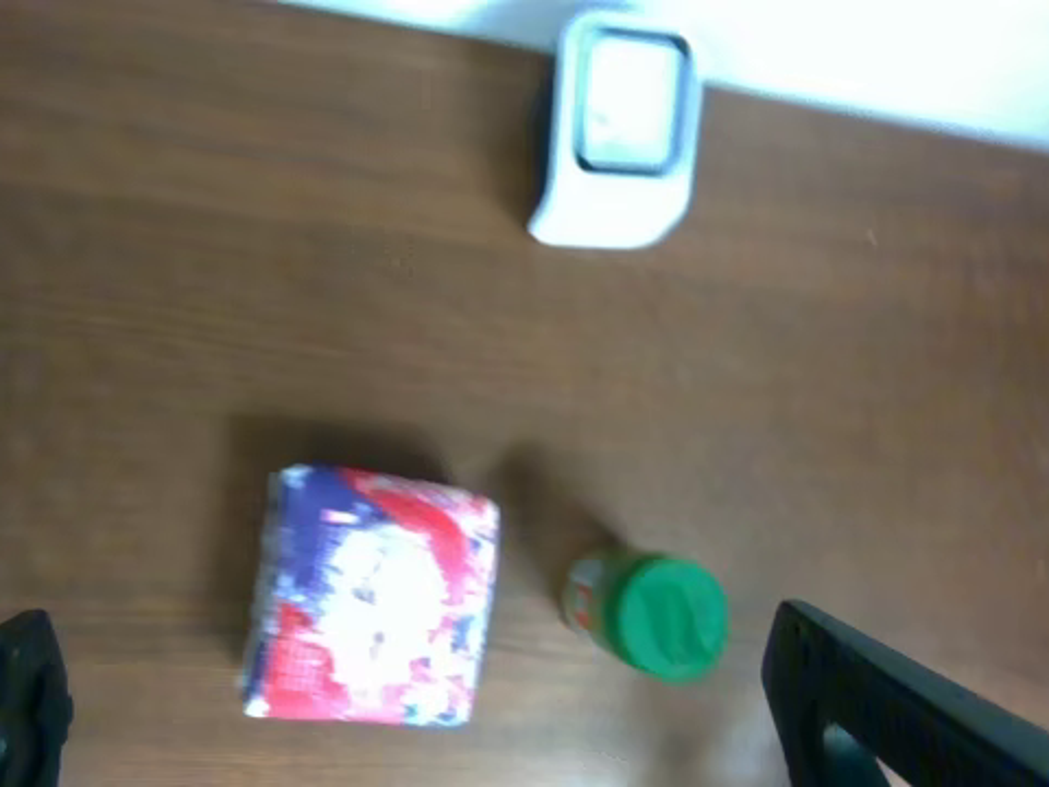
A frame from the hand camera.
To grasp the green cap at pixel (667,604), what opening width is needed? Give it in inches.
2.7 inches
